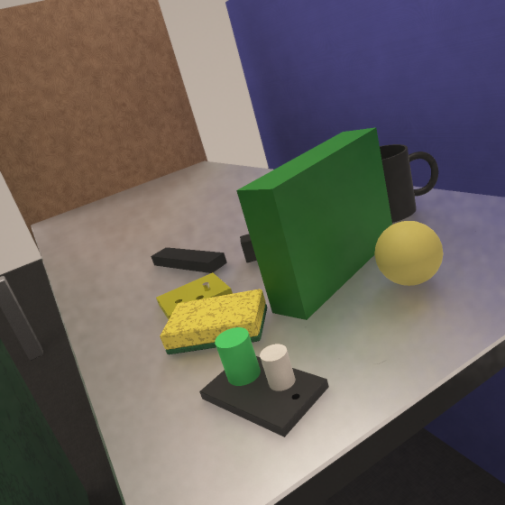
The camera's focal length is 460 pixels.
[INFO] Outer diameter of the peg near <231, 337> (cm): 3.0
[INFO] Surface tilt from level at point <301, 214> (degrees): 90
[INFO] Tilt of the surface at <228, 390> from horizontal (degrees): 0
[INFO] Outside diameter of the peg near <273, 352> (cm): 2.2
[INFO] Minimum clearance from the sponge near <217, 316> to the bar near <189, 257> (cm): 12.1
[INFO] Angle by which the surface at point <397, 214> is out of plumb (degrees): 0
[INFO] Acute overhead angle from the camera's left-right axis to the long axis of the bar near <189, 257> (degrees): 41
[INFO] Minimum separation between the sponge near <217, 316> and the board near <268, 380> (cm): 2.6
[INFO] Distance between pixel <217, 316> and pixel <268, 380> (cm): 12.3
